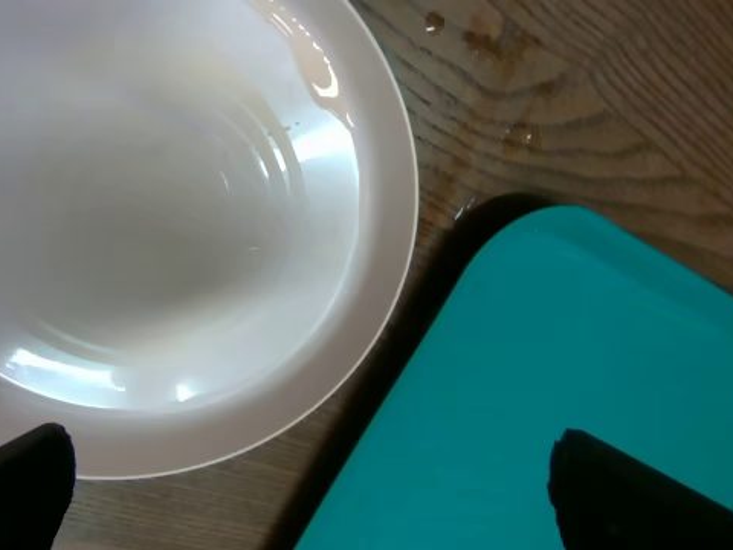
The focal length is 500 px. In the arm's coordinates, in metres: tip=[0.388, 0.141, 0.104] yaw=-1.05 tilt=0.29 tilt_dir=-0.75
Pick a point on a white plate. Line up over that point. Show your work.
White plate: at (121, 190)
Going straight down, the gripper lands at: (233, 262)
Gap right in the image: about -0.038 m
Gap up in the image: about 0.030 m
Image right, in the arm's axes = (cos(yaw), sin(yaw)) = (cos(-1.05), sin(-1.05)) = (0.498, -0.867)
Image up, in the arm's axes = (-sin(yaw), cos(yaw)) = (0.867, 0.498)
Move = gap right * image right + gap up * image up = -0.038 * (0.498, -0.867) + 0.030 * (0.867, 0.498) = (0.007, 0.048) m
New position = tip + move = (0.388, 0.141) + (0.007, 0.048) = (0.395, 0.189) m
Distance to move = sqrt(0.007^2 + 0.048^2) = 0.049 m
Lined up before the move (within 0.02 m)? 0.049 >= 0.02, so no
